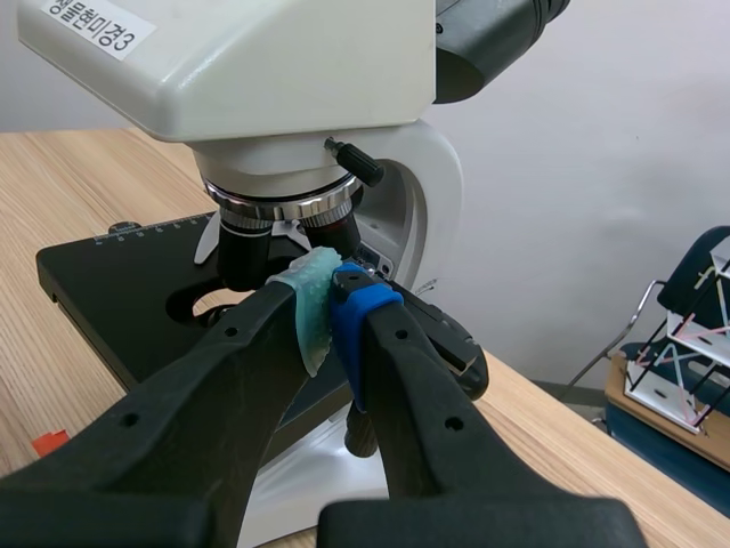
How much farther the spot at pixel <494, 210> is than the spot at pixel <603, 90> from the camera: 23 centimeters.
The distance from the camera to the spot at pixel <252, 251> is 19 centimeters.
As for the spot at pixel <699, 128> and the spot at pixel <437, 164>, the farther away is the spot at pixel <699, 128>.
